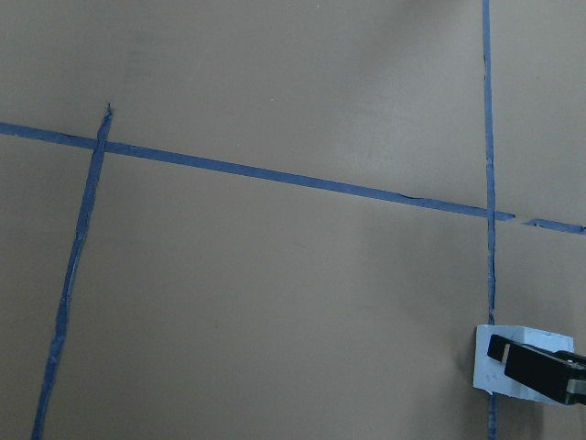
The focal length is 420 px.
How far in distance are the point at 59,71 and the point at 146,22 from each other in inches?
3.67

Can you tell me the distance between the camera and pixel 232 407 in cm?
36.1

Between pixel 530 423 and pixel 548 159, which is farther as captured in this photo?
pixel 548 159

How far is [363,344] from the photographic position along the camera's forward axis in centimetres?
40.0

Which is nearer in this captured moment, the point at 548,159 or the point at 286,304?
the point at 286,304

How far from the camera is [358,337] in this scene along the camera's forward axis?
0.40 meters

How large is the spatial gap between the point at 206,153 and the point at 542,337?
353 mm

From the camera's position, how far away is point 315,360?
1.266ft

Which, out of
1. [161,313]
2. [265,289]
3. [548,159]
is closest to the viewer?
[161,313]

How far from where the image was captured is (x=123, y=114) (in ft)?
1.26

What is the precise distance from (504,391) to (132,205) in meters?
0.38

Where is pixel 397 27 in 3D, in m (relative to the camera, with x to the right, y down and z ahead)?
(0.119, -0.220, 0.481)

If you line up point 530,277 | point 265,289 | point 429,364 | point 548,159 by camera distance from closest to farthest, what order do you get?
point 265,289 → point 429,364 → point 530,277 → point 548,159

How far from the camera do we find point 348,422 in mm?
383

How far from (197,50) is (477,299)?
0.38 m

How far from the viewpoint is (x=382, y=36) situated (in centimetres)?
47.3

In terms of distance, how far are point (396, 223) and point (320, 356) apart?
0.498 ft

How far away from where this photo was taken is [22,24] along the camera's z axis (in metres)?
0.38

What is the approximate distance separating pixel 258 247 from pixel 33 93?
238 mm

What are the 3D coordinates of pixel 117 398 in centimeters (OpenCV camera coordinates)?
(-14.1, 14.2, 34.0)

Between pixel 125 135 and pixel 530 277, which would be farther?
pixel 530 277

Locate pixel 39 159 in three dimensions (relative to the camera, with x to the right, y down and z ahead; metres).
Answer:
(-0.215, -0.053, 0.361)

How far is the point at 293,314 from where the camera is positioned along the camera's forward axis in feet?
1.28
